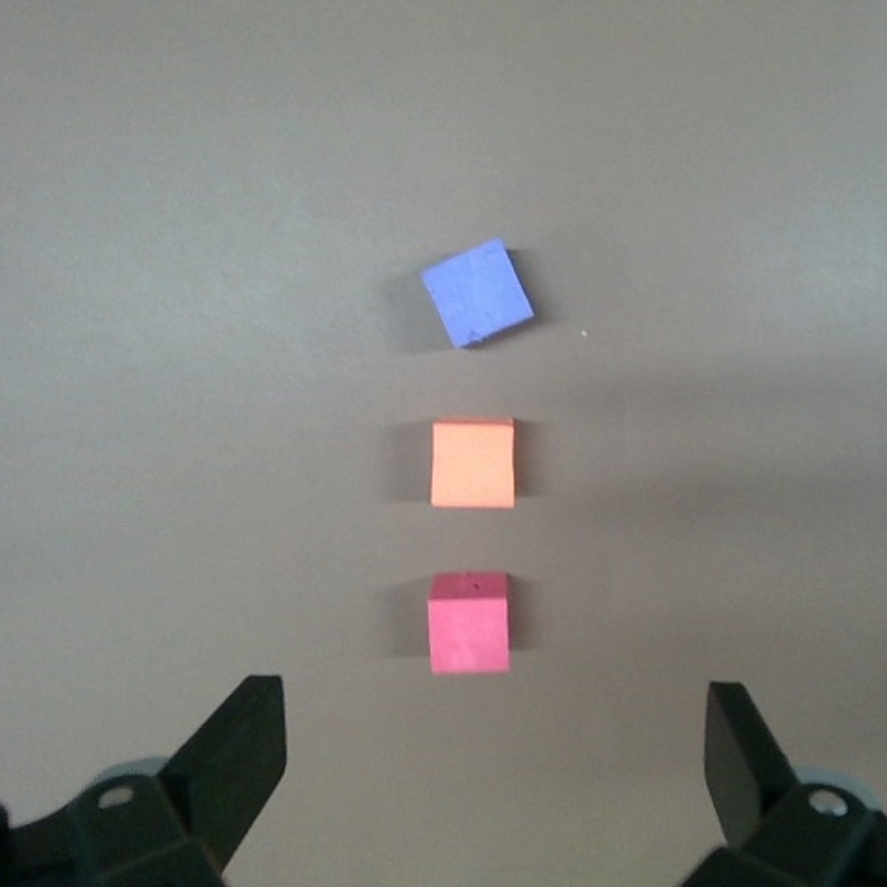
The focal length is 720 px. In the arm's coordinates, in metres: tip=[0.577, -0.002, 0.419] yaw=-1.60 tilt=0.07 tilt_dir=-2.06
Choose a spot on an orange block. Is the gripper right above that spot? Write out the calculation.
Orange block: pixel (472, 448)
Going straight down, the gripper lands at: (495, 477)
Error right in the image ~ -0.017 m
Error up in the image ~ 0.023 m
Image right, in the arm's axes = (cos(yaw), sin(yaw)) = (cos(-1.60), sin(-1.60)) = (-0.029, -1.000)
Image up, in the arm's axes = (-sin(yaw), cos(yaw)) = (1.000, -0.029)
Move = error right * image right + error up * image up = -0.017 * (-0.029, -1.000) + 0.023 * (1.000, -0.029) = (0.023, 0.016) m
Target = tip + move = (0.577, -0.002) + (0.023, 0.016) = (0.600, 0.014) m
Length of the move = sqrt(0.023**2 + 0.016**2) = 0.028 m
Lined up (within 0.02 m)? 0.028 >= 0.02, so no
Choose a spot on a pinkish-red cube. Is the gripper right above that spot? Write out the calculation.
Pinkish-red cube: pixel (468, 601)
Going straight down, the gripper lands at: (495, 477)
Error right in the image ~ -0.023 m
Error up in the image ~ -0.096 m
Image right, in the arm's axes = (cos(yaw), sin(yaw)) = (cos(-1.60), sin(-1.60)) = (-0.029, -1.000)
Image up, in the arm's axes = (-sin(yaw), cos(yaw)) = (1.000, -0.029)
Move = error right * image right + error up * image up = -0.023 * (-0.029, -1.000) + (-0.096) * (1.000, -0.029) = (-0.095, 0.026) m
Target = tip + move = (0.577, -0.002) + (-0.095, 0.026) = (0.482, 0.024) m
Length of the move = sqrt((-0.095)**2 + 0.026**2) = 0.098 m
Lined up (within 0.02 m)? 0.098 >= 0.02, so no
